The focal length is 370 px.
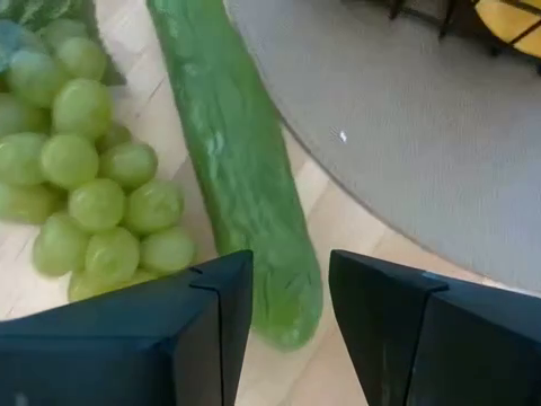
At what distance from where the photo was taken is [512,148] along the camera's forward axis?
0.569ft

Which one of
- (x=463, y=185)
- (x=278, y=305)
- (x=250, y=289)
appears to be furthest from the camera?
(x=463, y=185)

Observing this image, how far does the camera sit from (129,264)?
123mm

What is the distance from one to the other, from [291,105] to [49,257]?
0.397ft

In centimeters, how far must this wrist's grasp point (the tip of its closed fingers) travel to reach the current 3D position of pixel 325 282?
5.6

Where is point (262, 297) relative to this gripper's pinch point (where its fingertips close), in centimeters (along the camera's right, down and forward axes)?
(-1.0, 1.2, 1.4)

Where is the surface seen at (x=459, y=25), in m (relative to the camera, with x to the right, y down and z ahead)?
(0.094, -0.089, 0.184)

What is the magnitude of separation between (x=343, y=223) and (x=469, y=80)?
3.75 inches

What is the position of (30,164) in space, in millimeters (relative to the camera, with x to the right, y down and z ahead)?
(-79, -13, 118)

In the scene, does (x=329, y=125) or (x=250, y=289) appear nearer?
(x=250, y=289)

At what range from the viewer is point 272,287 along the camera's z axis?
0.407 feet

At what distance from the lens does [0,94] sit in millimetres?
118

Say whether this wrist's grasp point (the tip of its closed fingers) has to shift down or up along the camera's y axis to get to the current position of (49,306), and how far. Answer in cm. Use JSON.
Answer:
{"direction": "down", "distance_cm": 2.4}

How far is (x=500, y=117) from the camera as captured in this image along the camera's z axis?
0.18m

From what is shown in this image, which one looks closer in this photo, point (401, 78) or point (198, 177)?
point (198, 177)

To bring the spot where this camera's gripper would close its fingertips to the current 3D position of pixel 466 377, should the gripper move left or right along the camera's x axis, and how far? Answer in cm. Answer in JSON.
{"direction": "right", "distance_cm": 1.9}

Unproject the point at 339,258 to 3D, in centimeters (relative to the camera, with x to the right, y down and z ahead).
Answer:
(1.9, 1.5, 10.0)

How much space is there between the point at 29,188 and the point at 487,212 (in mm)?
187

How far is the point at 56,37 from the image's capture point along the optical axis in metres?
0.13

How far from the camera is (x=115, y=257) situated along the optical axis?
0.12 m

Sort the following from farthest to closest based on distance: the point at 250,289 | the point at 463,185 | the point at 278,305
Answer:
the point at 463,185
the point at 278,305
the point at 250,289

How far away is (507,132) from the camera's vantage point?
0.17m

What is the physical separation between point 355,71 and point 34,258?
0.526ft

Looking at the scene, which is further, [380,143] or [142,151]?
[380,143]

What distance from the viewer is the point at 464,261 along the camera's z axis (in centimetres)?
16.3

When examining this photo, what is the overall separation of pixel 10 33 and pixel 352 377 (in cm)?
18.1

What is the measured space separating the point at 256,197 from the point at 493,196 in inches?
4.48
